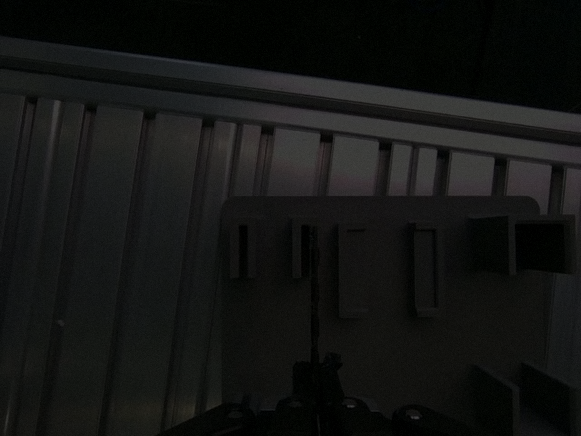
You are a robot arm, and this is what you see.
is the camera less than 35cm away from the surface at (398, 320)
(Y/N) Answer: Y
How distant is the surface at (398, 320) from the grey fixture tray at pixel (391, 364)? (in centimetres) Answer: 2.9cm
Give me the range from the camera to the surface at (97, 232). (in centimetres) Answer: 23.1cm
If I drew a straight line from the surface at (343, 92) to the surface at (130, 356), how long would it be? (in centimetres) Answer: 22.0cm
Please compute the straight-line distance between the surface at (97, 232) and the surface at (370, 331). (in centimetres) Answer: 18.6cm
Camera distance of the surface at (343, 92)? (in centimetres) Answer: 23.5cm
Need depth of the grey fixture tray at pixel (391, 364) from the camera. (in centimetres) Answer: 22.7cm
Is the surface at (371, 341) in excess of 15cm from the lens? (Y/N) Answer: Y
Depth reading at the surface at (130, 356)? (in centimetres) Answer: 23.0cm
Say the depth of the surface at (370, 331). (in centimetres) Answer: 22.7cm
